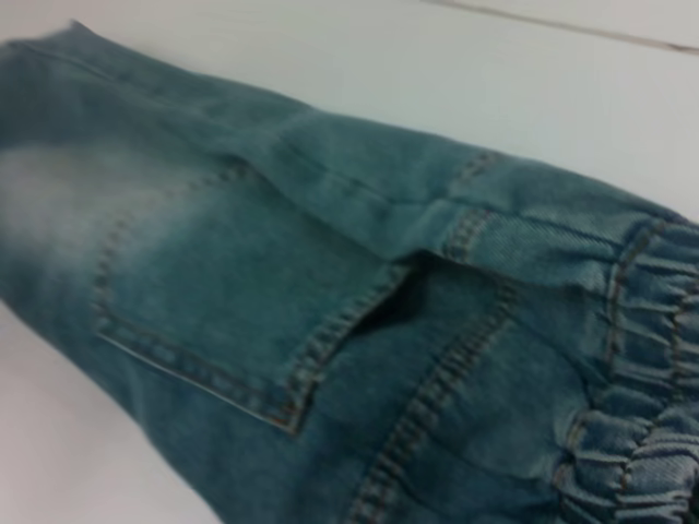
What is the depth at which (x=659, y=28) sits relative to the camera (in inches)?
13.42

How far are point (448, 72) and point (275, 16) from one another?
0.15 metres

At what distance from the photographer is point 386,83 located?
0.38 meters

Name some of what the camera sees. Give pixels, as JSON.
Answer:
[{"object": "waistband", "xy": [644, 361]}, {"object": "shorts", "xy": [329, 296]}]

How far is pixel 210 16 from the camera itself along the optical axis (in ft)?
1.60

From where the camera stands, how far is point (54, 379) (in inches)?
13.46

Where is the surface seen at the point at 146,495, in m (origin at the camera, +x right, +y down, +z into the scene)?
(-0.091, 0.101, 0.290)

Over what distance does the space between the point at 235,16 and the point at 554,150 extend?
27.0cm

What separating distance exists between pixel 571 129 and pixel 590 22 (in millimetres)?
77

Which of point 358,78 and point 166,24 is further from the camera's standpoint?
point 166,24

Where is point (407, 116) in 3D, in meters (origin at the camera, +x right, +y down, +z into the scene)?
(0.028, -0.081, 0.364)

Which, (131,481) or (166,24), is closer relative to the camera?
(131,481)

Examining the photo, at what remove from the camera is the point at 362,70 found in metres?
0.40

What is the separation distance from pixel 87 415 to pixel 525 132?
0.840ft

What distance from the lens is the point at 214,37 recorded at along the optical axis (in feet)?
1.54

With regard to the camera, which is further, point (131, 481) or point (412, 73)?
point (412, 73)

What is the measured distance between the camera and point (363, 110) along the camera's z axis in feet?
1.24

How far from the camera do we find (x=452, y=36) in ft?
1.27
